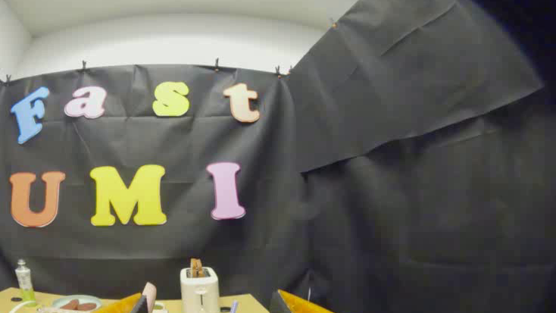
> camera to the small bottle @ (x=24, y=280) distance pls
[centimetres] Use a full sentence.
Looking through the camera, the small bottle @ (x=24, y=280) is about 37.2 cm away.
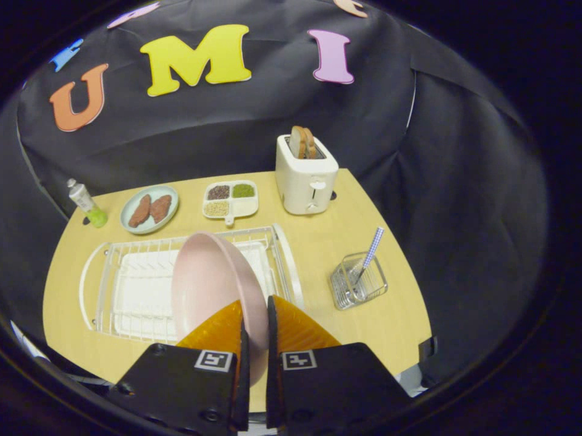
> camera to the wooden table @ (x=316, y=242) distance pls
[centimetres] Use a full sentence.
Looking through the camera, the wooden table @ (x=316, y=242) is about 49.6 cm away.
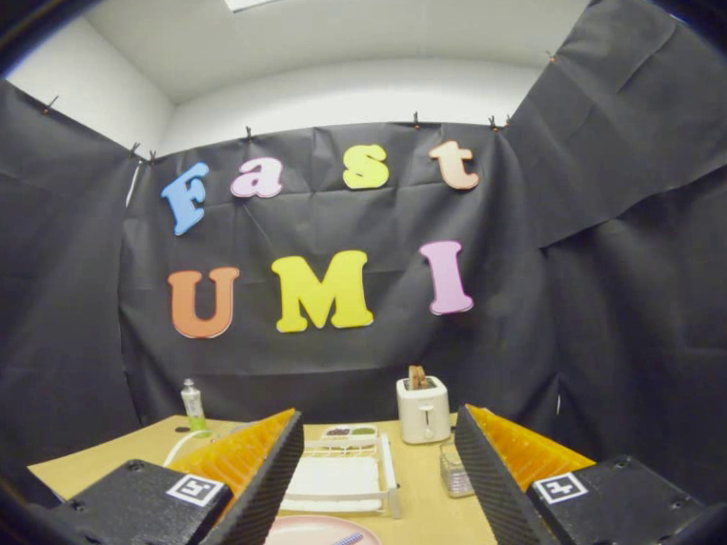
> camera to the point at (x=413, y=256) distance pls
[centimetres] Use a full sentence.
Looking through the camera, the point at (x=413, y=256) is about 114.6 cm away.
